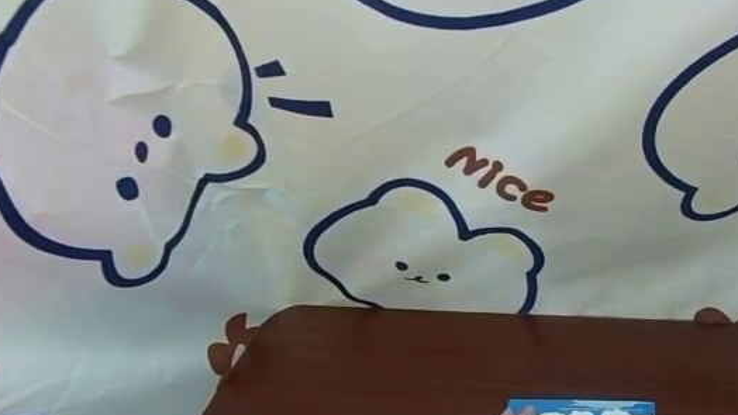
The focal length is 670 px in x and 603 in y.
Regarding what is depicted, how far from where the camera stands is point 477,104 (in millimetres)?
572

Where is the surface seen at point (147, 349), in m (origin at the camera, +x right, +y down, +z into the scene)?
(-0.189, 0.142, 0.659)

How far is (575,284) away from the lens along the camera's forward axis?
0.69 metres

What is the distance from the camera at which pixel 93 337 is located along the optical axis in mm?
603

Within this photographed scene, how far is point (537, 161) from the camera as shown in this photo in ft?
1.91

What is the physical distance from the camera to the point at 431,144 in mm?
614

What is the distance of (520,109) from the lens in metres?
0.56

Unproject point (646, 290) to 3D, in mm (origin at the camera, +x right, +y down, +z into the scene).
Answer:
(290, 94, 671)

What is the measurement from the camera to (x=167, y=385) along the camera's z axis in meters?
0.69

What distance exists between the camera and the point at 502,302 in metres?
0.74

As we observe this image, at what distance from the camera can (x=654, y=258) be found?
0.63 metres
